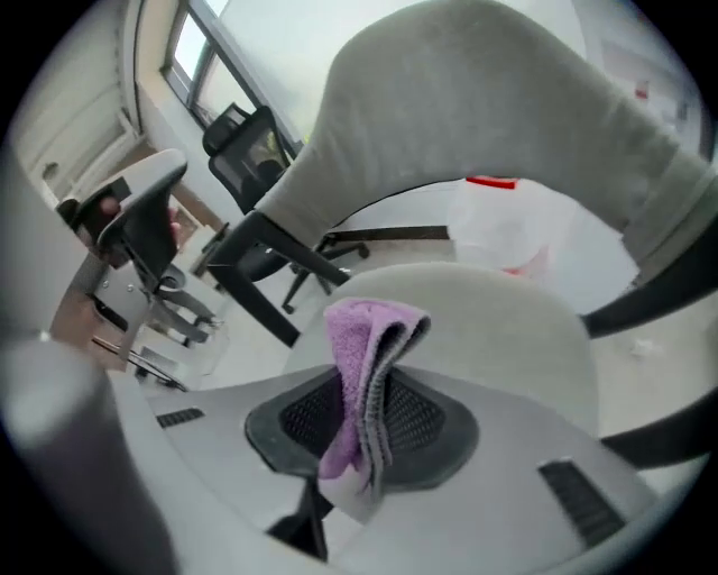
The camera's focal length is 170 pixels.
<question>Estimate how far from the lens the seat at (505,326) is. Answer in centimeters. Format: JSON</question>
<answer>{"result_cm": 15.7}</answer>
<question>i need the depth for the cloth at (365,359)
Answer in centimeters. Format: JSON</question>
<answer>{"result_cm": 9.1}</answer>
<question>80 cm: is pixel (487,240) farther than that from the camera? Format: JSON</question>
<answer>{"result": false}</answer>
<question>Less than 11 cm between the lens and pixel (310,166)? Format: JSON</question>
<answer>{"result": false}</answer>
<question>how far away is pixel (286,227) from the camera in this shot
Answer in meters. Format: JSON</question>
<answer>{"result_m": 0.251}</answer>
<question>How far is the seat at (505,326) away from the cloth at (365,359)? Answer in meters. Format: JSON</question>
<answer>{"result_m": 0.175}</answer>
